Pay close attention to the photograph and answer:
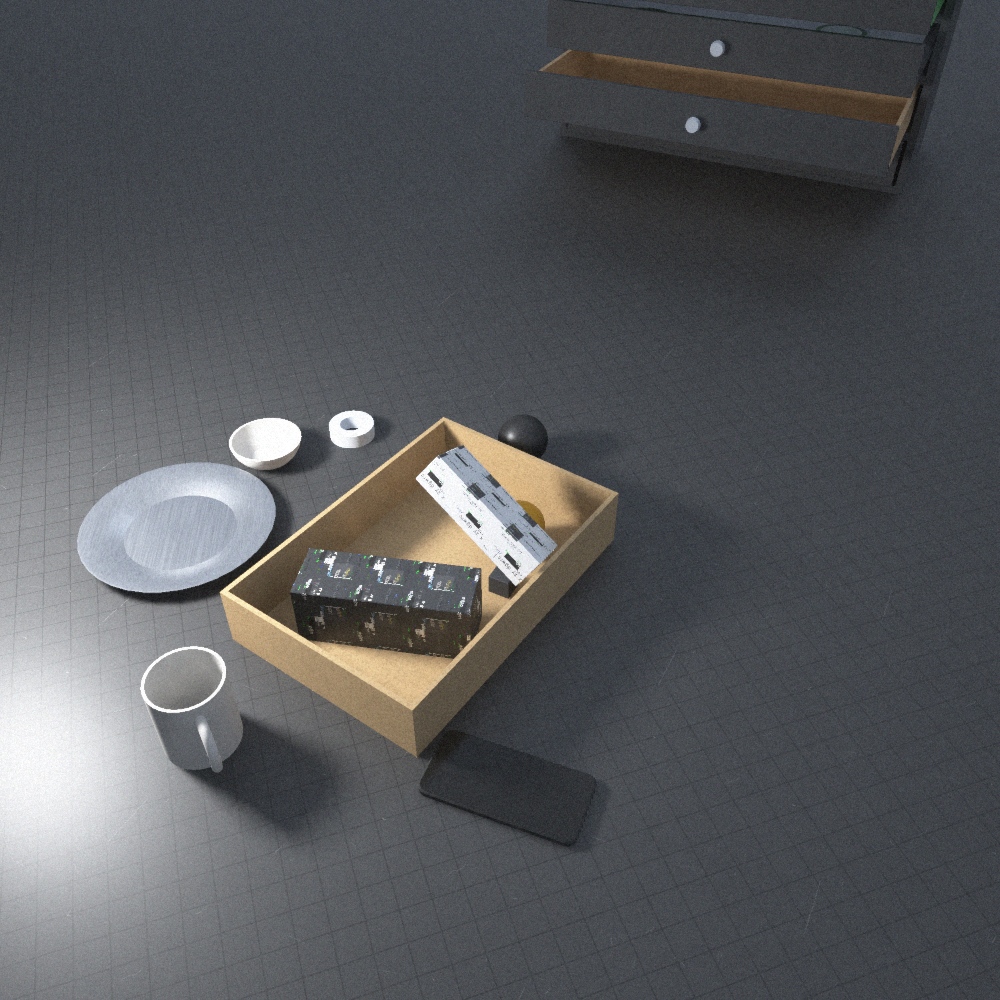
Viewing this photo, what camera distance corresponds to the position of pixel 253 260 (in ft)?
5.644

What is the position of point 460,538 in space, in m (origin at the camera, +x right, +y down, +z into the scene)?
(-0.048, 0.047, 1.167)

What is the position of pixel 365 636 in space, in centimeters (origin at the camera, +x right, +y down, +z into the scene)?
(-14.4, 14.6, 102.4)

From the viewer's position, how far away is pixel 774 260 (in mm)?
1720

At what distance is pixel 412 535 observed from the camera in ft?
3.842

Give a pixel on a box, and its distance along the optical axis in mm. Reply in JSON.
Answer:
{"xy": [387, 603], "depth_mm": 984}

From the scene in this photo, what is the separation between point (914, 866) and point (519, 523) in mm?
503

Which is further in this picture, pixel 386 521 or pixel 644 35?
pixel 644 35

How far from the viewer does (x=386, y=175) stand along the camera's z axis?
79.05 inches

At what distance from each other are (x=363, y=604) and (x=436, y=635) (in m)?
0.083

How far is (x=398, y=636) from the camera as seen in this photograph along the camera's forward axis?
3.330 feet

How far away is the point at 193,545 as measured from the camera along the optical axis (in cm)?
115.6

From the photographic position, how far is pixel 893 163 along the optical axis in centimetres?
189.3

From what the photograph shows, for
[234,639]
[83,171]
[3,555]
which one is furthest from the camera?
[83,171]

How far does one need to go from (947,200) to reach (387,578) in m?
1.519

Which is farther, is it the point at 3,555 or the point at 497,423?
the point at 497,423

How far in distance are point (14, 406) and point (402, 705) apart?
847 millimetres

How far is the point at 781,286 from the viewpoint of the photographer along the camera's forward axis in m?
1.647
